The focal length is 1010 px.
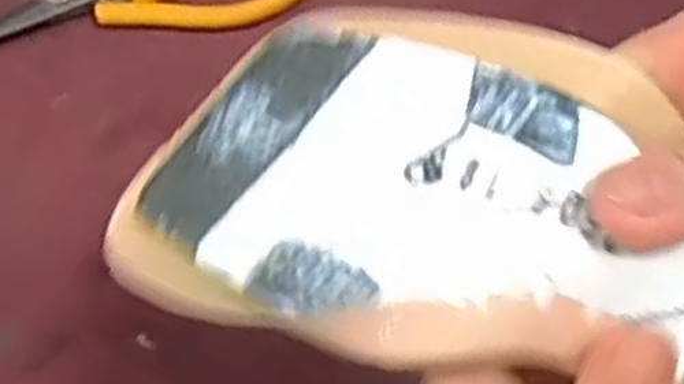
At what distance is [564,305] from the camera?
233 mm

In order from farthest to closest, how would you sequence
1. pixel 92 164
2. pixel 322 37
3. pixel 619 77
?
pixel 92 164
pixel 322 37
pixel 619 77

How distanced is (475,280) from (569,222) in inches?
1.07

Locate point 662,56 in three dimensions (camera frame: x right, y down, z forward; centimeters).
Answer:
(8.3, -3.5, 25.6)

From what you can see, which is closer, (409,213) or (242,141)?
(409,213)

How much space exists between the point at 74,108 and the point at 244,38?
7.9 centimetres

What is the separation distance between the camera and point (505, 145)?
24.6 centimetres

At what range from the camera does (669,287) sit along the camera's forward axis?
0.811 ft

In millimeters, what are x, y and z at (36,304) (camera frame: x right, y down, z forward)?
(-120, 45, 415)

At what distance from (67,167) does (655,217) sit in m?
0.28

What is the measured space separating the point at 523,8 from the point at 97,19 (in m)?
0.19

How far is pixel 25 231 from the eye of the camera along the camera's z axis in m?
0.43

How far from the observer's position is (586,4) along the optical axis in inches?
18.37

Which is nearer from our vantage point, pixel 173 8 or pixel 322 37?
pixel 322 37

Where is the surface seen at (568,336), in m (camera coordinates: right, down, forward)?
(0.054, 0.035, 0.236)

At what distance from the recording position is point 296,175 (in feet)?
0.85

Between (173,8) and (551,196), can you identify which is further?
(173,8)

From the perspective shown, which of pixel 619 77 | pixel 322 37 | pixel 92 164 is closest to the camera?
pixel 619 77

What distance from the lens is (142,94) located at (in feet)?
1.49

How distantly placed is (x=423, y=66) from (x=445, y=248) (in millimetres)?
55

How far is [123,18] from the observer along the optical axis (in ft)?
1.53

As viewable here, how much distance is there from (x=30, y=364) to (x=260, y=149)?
185mm

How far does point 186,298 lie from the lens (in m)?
0.25
